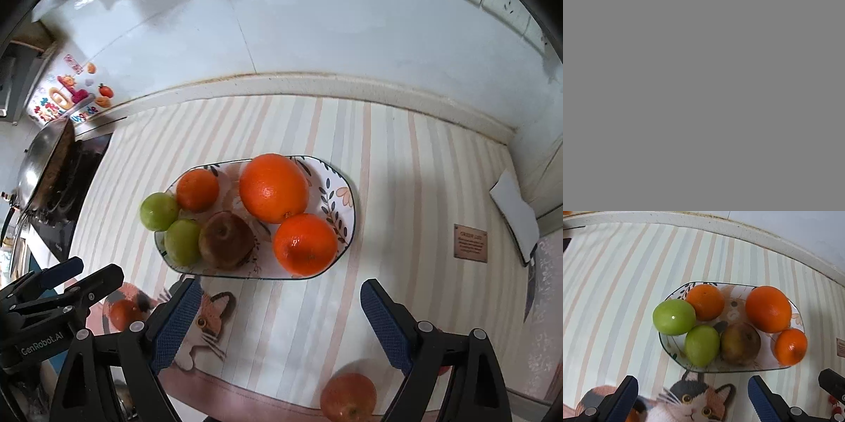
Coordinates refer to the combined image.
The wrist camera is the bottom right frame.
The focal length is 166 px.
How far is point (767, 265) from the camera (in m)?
0.348
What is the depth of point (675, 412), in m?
0.242
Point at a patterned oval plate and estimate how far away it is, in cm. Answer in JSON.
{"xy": [798, 321], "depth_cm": 28.2}
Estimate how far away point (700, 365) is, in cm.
22.9
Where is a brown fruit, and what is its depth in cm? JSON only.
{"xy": [740, 344], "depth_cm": 21.8}
